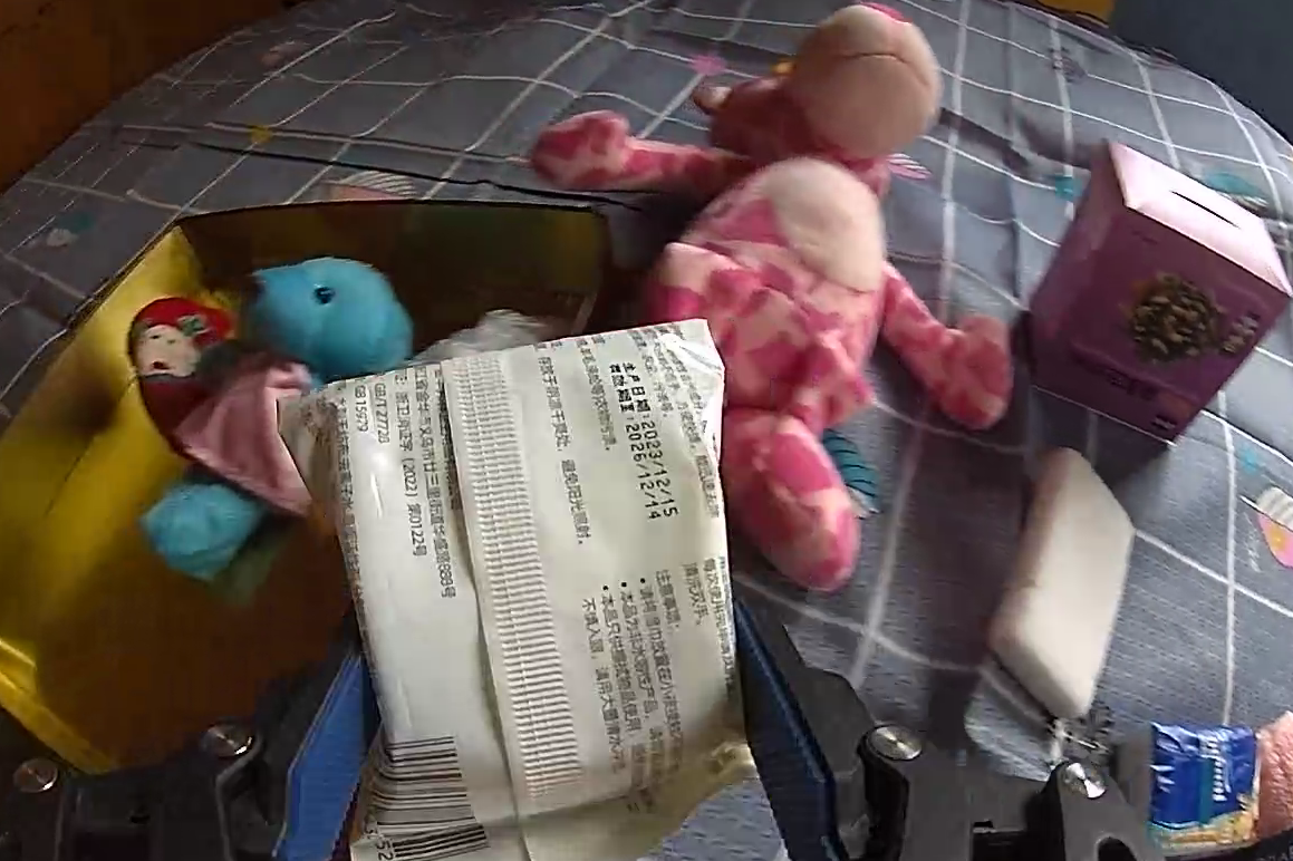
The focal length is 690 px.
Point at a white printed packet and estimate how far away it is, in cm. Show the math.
Location: (527, 506)
Edges: (366, 648), (729, 600)
Span in pixels = sqrt((729 - 366)**2 + (648 - 600)**2) = 366 px
Actual span ~ 5.6 cm
Distance from the camera = focal length * actual span / span in pixels = 690 * 5.6 / 366 = 10.6 cm
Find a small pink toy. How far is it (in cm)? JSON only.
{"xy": [787, 274], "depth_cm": 22.0}
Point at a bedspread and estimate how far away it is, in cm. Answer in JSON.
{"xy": [415, 83], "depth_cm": 52.6}
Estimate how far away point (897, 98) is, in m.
0.247
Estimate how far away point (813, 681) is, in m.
0.088
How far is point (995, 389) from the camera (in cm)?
24.6
